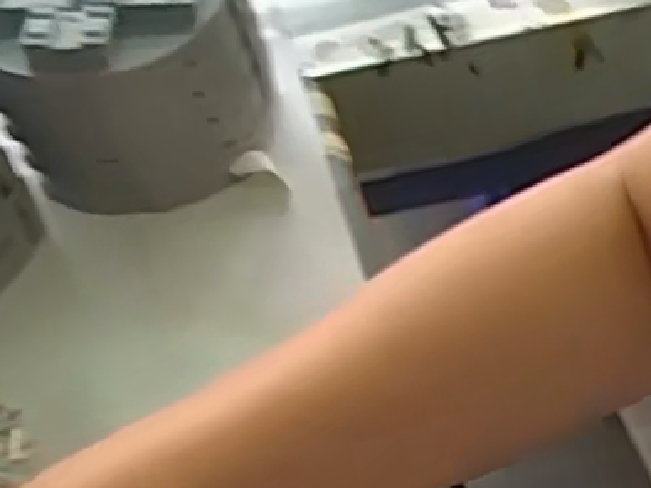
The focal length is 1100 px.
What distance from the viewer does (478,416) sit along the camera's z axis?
304mm

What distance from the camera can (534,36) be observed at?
0.509 m

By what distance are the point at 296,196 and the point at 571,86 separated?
0.166 m

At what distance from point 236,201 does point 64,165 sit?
70 mm

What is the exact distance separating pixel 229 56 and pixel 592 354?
19.5 centimetres

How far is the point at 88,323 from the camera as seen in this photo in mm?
408

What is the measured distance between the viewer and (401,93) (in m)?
0.515

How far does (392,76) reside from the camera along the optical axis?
0.507 m

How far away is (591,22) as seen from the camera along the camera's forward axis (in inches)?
20.09

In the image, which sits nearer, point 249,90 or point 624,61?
point 249,90

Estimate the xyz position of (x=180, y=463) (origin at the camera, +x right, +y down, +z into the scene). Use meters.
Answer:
(-0.032, 0.048, 0.238)

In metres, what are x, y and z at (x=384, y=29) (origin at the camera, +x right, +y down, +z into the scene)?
(0.027, -0.097, 0.513)

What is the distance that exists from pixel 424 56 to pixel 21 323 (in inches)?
8.64

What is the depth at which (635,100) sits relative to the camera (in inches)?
21.43

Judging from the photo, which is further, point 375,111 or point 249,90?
point 375,111

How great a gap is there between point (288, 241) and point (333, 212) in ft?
0.073

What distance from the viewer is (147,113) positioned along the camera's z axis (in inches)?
16.34

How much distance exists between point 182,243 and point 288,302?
48 mm

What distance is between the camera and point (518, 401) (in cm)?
31.0

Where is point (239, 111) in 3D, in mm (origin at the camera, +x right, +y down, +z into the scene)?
(-34, -52, 446)
